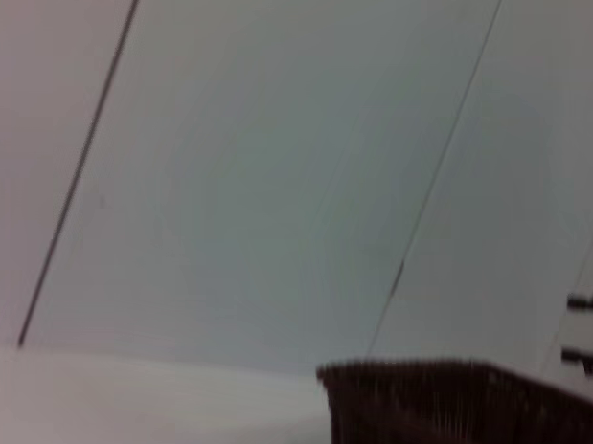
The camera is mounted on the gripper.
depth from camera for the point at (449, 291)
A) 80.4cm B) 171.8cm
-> A) 80.4cm
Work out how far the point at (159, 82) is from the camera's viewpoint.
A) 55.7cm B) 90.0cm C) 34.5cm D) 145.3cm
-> A) 55.7cm
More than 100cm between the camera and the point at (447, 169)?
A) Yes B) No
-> B) No
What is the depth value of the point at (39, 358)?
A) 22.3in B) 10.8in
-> A) 22.3in
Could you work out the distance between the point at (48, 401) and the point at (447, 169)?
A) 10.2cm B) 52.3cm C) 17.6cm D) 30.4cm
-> B) 52.3cm
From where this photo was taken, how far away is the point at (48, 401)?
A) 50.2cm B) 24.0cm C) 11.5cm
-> A) 50.2cm
